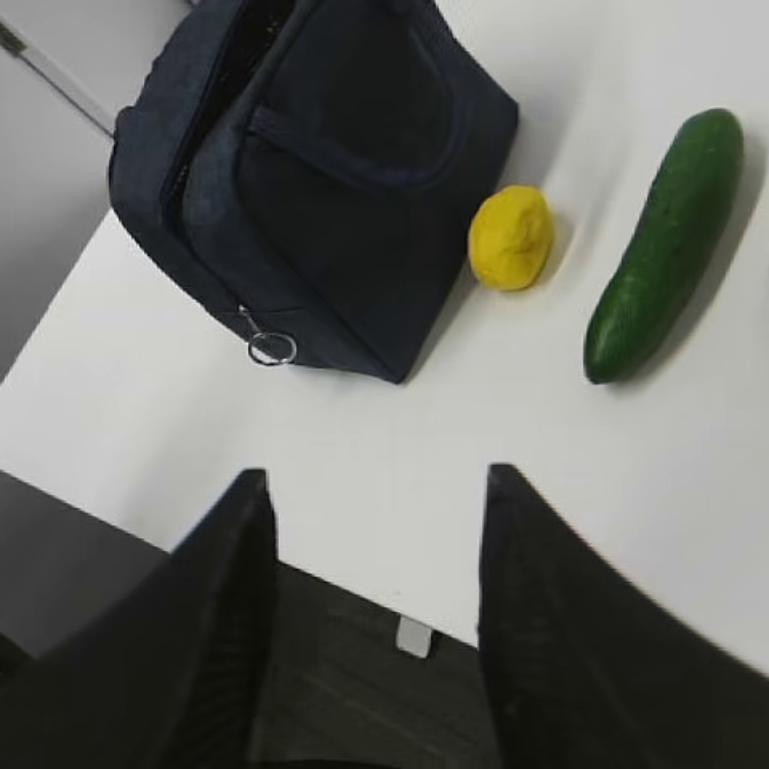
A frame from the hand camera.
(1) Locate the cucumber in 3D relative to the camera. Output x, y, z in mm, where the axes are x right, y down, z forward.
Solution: (158, -79, 402)
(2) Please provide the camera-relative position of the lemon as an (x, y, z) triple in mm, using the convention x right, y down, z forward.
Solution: (78, -75, 461)
